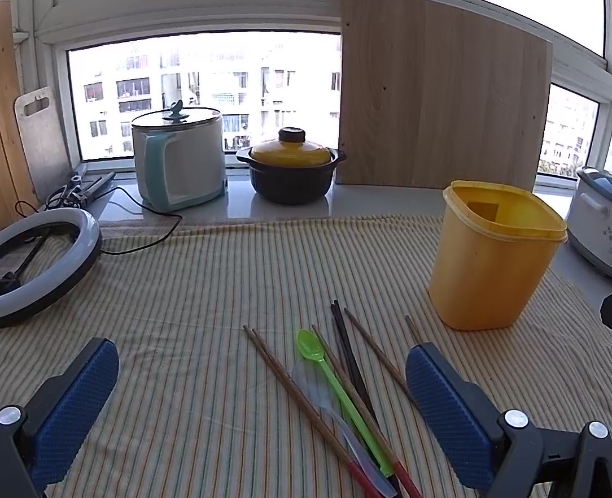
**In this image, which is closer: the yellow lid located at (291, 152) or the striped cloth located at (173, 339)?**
striped cloth

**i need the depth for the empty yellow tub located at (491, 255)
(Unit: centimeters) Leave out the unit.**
30.5

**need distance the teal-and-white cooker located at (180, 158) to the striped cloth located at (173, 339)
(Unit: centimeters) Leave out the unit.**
31.1

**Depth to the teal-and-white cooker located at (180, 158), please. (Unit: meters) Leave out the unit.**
0.518

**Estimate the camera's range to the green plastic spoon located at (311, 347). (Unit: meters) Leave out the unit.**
0.334

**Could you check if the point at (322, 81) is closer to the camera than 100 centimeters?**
yes

